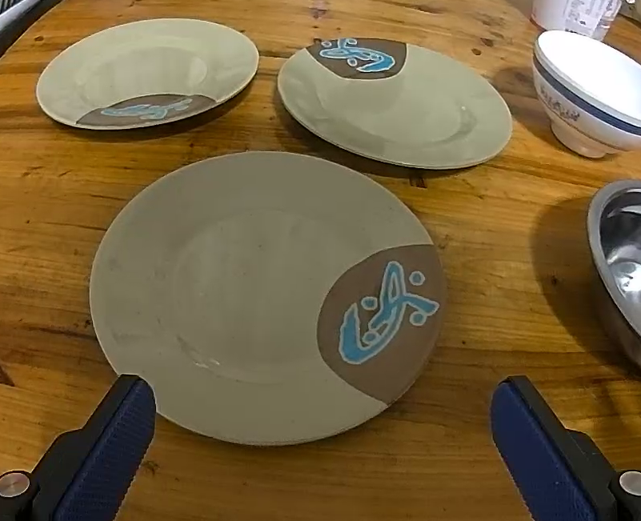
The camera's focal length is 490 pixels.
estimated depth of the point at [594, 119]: 26 cm
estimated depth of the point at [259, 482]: 16 cm
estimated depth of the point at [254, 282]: 21 cm
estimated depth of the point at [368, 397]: 17 cm
